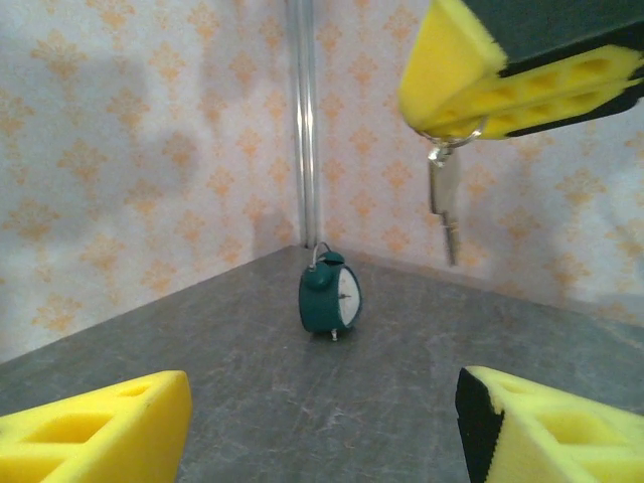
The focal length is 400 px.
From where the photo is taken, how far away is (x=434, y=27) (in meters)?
0.12

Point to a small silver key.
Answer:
[443, 207]

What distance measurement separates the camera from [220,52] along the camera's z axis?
64.0 centimetres

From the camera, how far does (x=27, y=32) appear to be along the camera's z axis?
1.442 ft

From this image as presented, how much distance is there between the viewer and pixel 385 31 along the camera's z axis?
660 millimetres

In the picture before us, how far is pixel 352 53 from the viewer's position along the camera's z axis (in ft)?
2.33

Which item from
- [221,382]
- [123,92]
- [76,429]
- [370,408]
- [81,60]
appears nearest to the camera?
[76,429]

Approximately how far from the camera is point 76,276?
1.705ft

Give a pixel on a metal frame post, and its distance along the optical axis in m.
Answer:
(305, 121), 0.790 m

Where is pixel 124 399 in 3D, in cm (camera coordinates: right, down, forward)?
(-3.7, 3.0, 7.6)

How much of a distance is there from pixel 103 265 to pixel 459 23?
1.829ft

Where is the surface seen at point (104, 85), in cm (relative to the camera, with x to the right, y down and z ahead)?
(-27.7, -20.5, 51.0)

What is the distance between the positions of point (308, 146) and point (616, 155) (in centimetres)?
50.9

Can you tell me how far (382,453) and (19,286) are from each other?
45.3cm

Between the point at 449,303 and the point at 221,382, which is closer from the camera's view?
the point at 221,382

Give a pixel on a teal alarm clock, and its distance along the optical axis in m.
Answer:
(329,297), 0.467 m

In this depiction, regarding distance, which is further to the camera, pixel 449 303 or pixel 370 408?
pixel 449 303

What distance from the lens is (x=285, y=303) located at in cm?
59.1

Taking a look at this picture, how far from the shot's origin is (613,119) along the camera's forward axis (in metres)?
0.51

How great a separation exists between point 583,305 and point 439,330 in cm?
25.1
